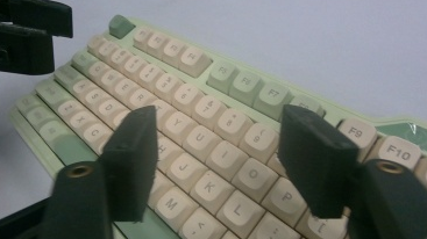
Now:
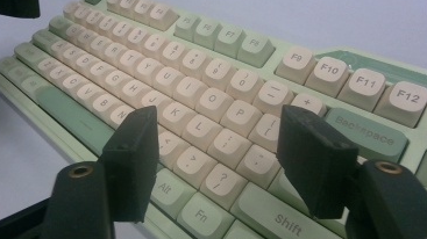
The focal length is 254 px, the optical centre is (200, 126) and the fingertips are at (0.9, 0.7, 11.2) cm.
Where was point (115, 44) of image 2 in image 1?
[142, 90]
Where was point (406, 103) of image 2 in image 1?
out of view
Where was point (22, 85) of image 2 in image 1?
[41, 131]
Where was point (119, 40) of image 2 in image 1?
[146, 85]
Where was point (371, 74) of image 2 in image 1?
out of view
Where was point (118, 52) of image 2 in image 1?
[144, 101]
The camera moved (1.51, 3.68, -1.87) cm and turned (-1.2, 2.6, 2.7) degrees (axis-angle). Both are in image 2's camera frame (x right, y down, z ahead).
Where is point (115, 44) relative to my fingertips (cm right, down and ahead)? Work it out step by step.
Same point in image 1: (142, 90)
Lens distortion: small
Without the rotation = (142, 90) rotated by (1.2, -2.6, -2.7) degrees = (128, 87)
Disparity in y = 87 - 44 = 43 px
Pixels from centre = 87 - 126 = -39 px
Depth = (focal length * move down - pixels from centre * move ahead) / disparity = (254 * 3.68 - (-39) * (-1.87)) / 43 = (934.72 - 72.93) / 43 = 861.79 / 43 = 20.0 cm
Right of the camera = (x - centre x) * depth / focal length = (115 - 200) * 20.0 / 254 = -6.7 cm
Down from the camera = (y - centre y) * depth / focal length = (44 - 126) * 20.0 / 254 = -6.5 cm
From the fingertips = (right, down, depth) - fingertips = (-6.7, -6.5, 20.0) - (0.9, 0.7, 11.2) = (-7.6, -7.2, 8.8) cm
Between the fingers? no
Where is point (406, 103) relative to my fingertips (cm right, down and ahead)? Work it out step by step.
Same point in image 1: out of view, so can't triangulate
Estimated depth: about 11.8 cm
Right of the camera = (x - centre x) * depth / focal length = (406 - 200) * 11.8 / 254 = 9.6 cm
Down from the camera = (y - centre y) * depth / focal length = (103 - 126) * 11.8 / 254 = -1.1 cm
From the fingertips = (right, down, depth) - fingertips = (9.6, -1.1, 11.8) - (0.9, 0.7, 11.2) = (8.7, -1.8, 0.6) cm
Between the fingers? no
